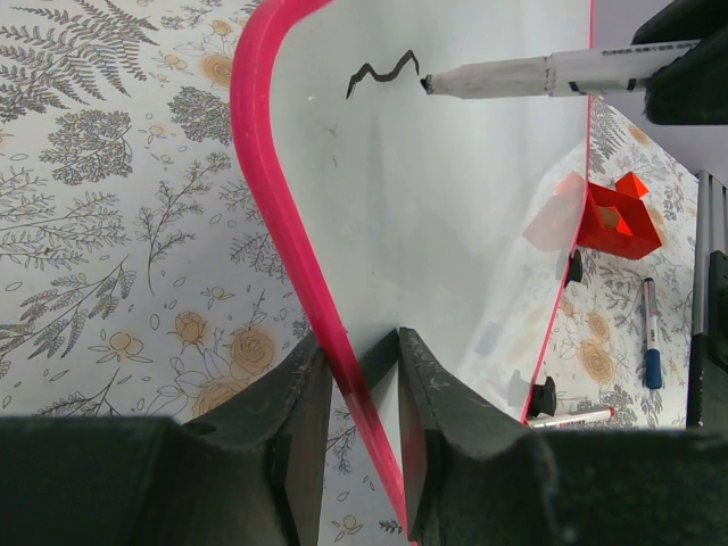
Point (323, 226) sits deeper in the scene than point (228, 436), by 0.039m.
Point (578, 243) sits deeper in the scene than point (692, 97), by 0.408m.
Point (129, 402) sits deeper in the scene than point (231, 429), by 0.185m.
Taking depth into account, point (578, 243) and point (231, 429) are 0.508m apart.
